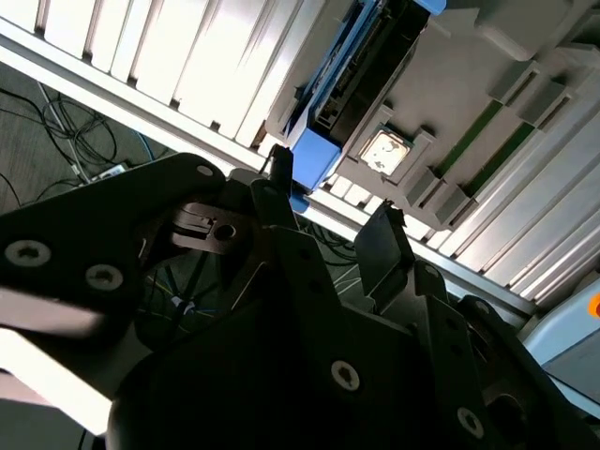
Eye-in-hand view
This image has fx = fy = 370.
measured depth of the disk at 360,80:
17 cm
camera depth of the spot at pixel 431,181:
32 cm
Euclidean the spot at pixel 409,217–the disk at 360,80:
23 cm
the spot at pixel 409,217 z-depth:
37 cm
